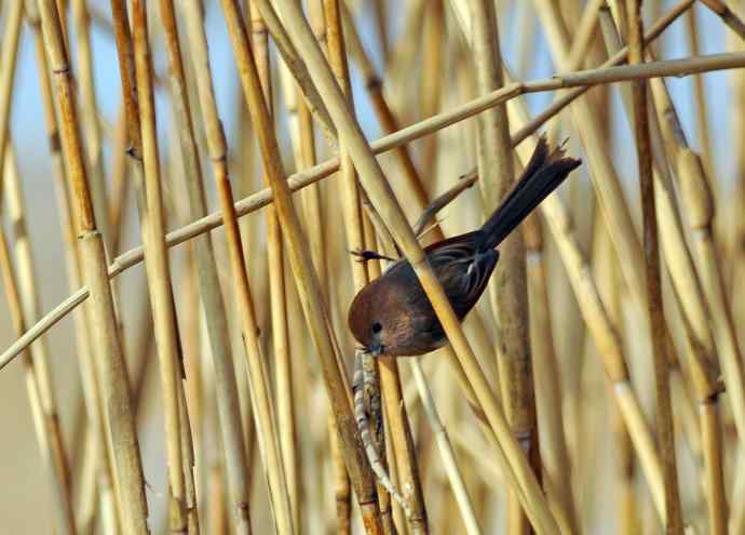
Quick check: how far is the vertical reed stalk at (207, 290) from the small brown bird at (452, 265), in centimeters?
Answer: 16.6cm
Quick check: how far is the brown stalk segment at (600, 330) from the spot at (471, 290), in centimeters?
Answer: 10.6cm
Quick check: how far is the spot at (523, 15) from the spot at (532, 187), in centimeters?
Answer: 25.5cm
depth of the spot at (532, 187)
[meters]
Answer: 0.665m
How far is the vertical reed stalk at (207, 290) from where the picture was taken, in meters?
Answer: 0.604m
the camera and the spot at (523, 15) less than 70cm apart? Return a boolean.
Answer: False
